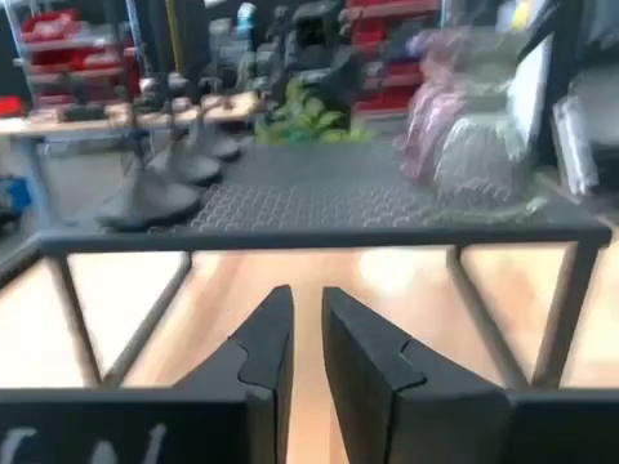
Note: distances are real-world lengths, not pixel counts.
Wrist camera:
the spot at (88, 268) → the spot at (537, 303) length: 50.7 cm
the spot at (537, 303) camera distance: 39.2 cm
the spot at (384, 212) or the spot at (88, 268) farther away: the spot at (88, 268)
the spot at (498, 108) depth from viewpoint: 24.5 cm
